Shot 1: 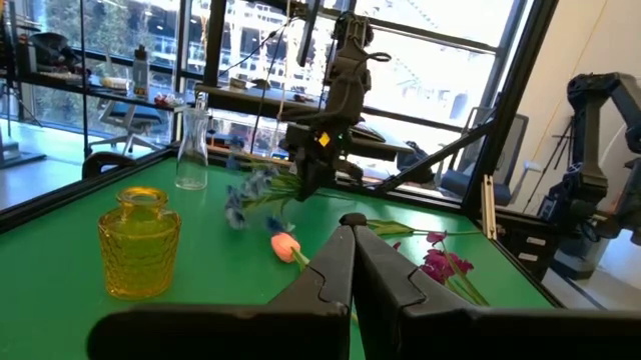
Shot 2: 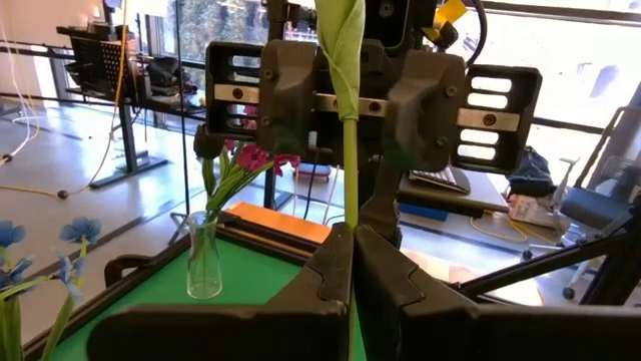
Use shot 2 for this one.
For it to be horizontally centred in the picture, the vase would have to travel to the right.
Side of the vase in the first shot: left.
